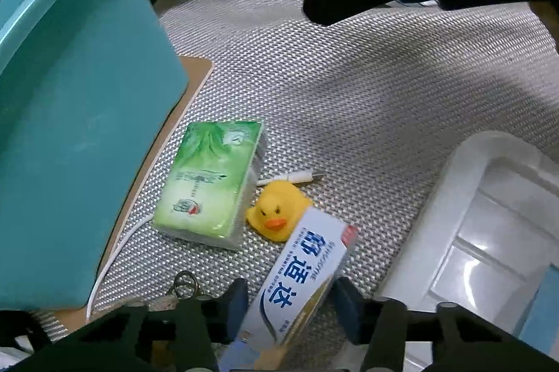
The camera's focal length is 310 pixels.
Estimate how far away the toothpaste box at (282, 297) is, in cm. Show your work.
Real size: about 2.6 cm
Opposite edges: (262, 286), (312, 315)
Size in pixels = sqrt((312 - 262)^2 + (315 - 286)^2) = 58 px
Distance = focal length * real size / size in pixels = 310 * 2.6 / 58 = 13.9 cm
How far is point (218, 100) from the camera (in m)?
0.226
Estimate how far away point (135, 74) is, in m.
0.175
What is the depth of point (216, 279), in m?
0.187
